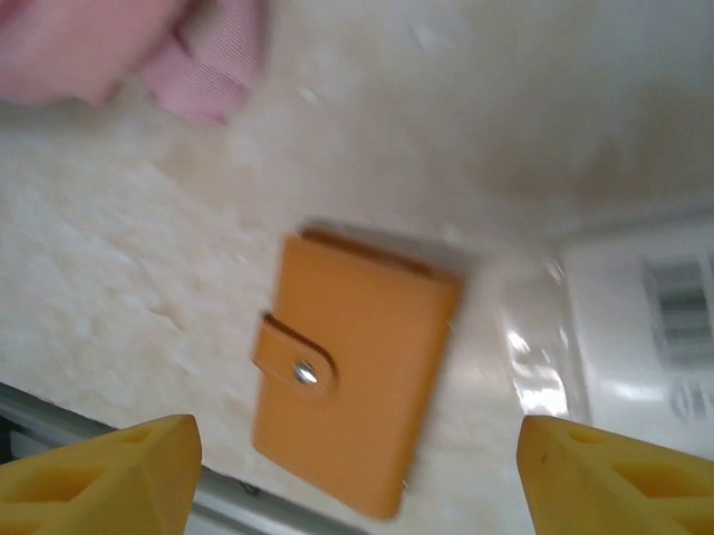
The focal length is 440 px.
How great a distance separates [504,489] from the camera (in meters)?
0.173

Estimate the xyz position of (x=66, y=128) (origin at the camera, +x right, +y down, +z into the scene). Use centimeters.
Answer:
(-16.4, -8.1, 24.5)

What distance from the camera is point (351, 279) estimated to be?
0.168 meters

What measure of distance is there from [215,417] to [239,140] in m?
0.143

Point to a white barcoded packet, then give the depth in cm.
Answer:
(659,323), 13.5 cm

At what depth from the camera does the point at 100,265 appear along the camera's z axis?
0.251 meters

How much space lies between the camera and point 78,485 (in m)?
0.071

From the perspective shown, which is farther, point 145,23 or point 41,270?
point 41,270

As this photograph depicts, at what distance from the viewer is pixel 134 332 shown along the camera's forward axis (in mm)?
249

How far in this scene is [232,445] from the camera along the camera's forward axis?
23.1 centimetres

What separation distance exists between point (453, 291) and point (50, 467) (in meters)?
0.121

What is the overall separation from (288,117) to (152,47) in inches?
2.47

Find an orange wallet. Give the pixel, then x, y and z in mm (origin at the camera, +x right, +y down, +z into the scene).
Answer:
(351,367), at (-2, 37, 173)

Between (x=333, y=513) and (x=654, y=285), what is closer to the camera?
(x=654, y=285)

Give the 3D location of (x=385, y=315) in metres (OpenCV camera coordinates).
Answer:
(0.010, 0.016, 0.164)

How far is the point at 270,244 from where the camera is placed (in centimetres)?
20.0

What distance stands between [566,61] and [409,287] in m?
0.090

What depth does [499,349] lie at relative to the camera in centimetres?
16.4

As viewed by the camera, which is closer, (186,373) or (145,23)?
(145,23)
